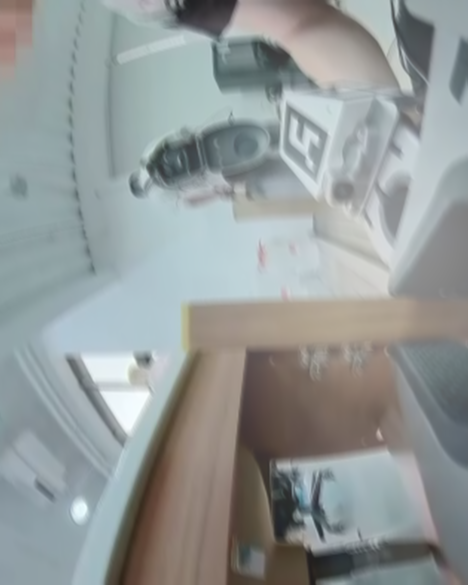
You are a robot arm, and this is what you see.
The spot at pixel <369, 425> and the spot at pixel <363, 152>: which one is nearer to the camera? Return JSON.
{"estimate": "spot at pixel <363, 152>"}
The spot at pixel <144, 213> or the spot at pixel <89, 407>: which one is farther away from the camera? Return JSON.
{"estimate": "spot at pixel <89, 407>"}
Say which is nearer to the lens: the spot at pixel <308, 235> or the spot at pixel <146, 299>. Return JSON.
{"estimate": "spot at pixel <308, 235>"}
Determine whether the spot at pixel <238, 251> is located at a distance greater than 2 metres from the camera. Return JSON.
{"estimate": true}
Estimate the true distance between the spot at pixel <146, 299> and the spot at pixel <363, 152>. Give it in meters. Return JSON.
{"estimate_m": 3.21}
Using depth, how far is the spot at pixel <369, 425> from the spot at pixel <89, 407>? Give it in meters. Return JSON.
{"estimate_m": 5.81}
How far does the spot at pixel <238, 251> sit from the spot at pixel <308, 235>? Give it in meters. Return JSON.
{"estimate_m": 0.85}
